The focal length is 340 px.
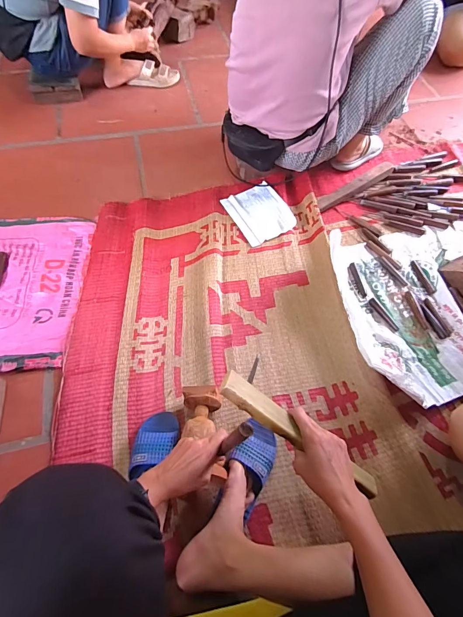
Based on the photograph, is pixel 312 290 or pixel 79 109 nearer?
pixel 312 290

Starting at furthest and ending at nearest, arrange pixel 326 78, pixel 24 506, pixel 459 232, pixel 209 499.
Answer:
pixel 459 232
pixel 326 78
pixel 209 499
pixel 24 506

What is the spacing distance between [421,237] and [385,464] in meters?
0.671

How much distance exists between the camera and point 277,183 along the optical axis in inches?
43.27

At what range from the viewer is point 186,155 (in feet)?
3.901

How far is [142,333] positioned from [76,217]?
0.447m

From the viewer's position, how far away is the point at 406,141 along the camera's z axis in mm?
1271

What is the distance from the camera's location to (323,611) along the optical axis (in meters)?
0.486

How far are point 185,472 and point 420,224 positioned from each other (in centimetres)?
96.6

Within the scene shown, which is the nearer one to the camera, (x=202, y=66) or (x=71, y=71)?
(x=71, y=71)

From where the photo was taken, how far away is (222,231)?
1.019m

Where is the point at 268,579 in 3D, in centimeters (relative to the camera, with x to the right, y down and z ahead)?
(5.3, 39.3, 50.0)

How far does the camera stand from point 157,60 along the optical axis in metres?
1.388

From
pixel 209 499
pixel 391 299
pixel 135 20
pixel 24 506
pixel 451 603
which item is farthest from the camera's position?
pixel 135 20

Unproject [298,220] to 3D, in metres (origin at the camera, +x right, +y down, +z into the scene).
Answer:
(0.208, -0.272, 1.064)

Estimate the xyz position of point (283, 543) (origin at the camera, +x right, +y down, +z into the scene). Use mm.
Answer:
(95, 434, 635)

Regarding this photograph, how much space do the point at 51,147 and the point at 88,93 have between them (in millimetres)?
317

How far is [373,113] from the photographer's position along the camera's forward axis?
960 mm

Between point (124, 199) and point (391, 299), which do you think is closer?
point (391, 299)

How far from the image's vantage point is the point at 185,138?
1200 mm

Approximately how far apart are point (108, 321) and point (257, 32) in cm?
75.9

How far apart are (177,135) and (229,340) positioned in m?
0.796

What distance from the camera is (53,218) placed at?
102.0 cm
